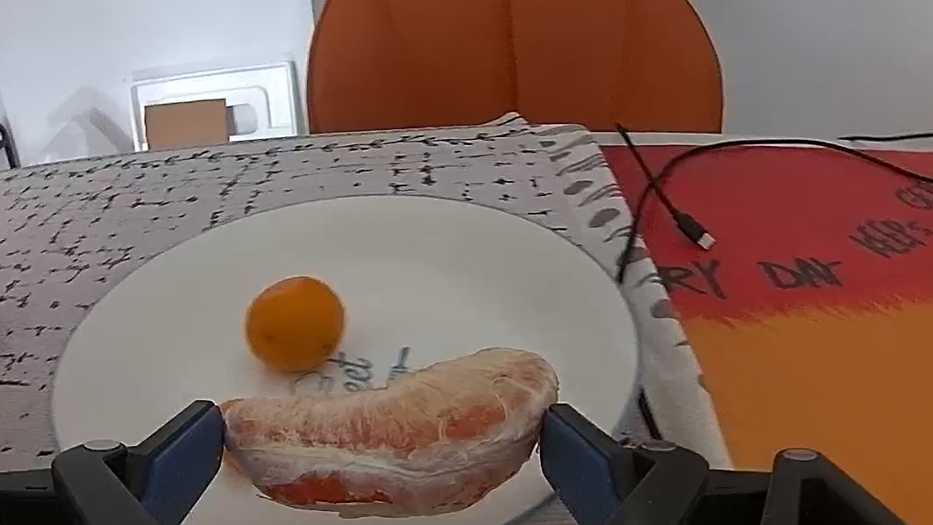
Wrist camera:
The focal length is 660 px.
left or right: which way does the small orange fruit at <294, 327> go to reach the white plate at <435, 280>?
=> Right.
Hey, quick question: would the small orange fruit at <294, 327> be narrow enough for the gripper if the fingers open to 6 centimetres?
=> Yes.
